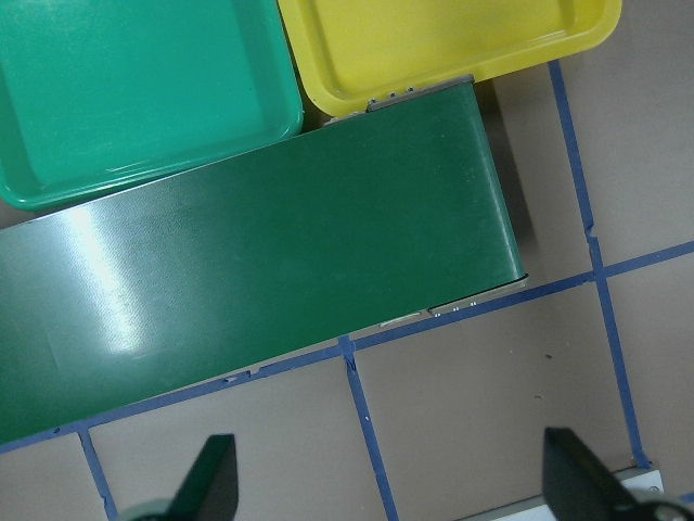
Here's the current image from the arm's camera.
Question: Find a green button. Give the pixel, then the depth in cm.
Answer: I can't spot any green button.

